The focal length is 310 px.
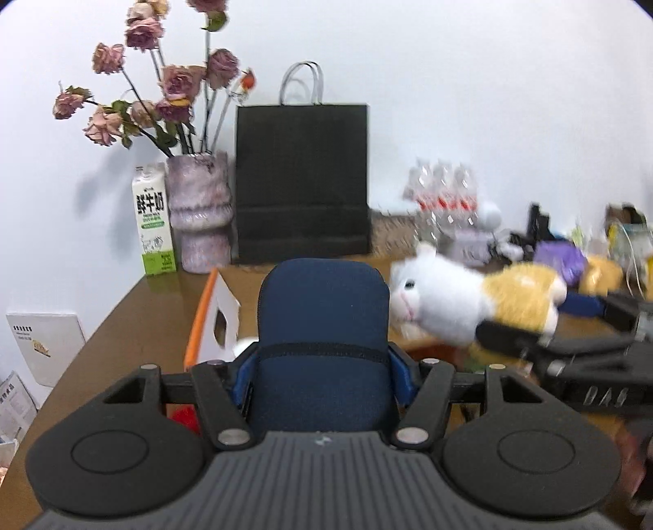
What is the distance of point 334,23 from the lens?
20.67 inches

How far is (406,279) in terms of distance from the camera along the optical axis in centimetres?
19.7

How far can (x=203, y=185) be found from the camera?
52.3 cm

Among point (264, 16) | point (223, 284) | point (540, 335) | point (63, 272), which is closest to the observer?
point (540, 335)

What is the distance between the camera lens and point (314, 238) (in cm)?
59.7

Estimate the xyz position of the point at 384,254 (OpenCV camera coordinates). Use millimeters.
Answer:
(127, -40, 636)

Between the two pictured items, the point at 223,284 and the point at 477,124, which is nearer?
the point at 223,284

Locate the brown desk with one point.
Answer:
[135, 322]

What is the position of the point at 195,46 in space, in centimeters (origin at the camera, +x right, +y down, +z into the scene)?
(-29.3, -51.6, 50.6)

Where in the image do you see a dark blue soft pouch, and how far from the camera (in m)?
(323, 326), 0.125 m

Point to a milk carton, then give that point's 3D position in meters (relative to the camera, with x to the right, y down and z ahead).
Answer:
[154,220], at (-0.350, -0.108, 0.554)

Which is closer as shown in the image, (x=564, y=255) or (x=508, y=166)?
(x=564, y=255)

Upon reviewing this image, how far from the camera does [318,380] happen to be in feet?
0.36

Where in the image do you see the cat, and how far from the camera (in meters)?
[461,306], 0.167 meters

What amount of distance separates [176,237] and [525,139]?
3.141 ft

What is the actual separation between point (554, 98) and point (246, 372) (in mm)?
1091

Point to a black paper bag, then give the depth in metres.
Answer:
[304, 179], 0.558 metres

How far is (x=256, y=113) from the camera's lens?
0.51m

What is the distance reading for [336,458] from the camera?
0.05 meters

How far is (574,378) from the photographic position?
0.291 feet

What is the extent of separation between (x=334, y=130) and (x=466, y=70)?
435mm

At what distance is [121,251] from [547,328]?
0.84 metres
